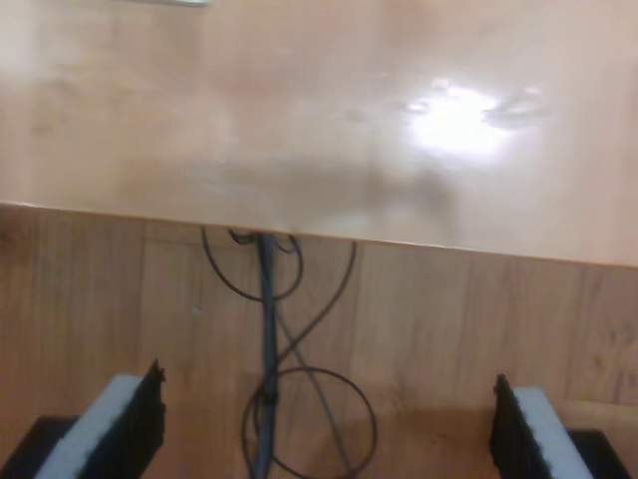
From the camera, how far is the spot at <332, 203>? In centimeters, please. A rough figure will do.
approximately 32 cm
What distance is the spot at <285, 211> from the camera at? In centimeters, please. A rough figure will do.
approximately 32 cm
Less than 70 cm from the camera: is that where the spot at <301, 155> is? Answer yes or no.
yes
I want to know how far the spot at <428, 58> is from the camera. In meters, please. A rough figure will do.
approximately 0.30 m
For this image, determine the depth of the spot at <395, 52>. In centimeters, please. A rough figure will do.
approximately 30 cm
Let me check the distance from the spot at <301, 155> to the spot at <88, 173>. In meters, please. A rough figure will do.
approximately 0.11 m
